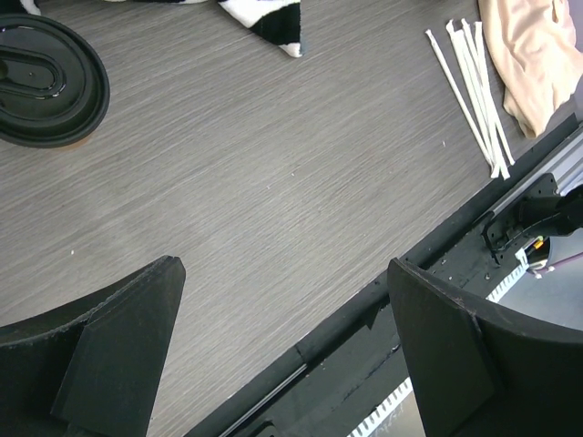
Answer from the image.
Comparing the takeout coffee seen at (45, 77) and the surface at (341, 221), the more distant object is the surface at (341, 221).
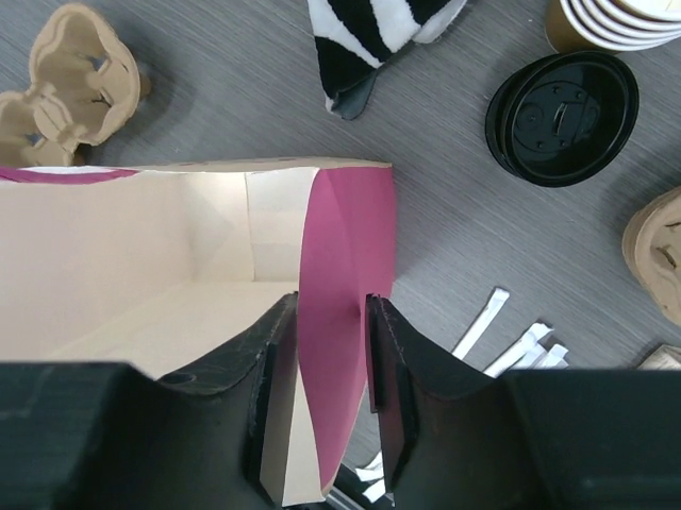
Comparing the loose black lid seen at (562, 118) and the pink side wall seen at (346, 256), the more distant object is the loose black lid.
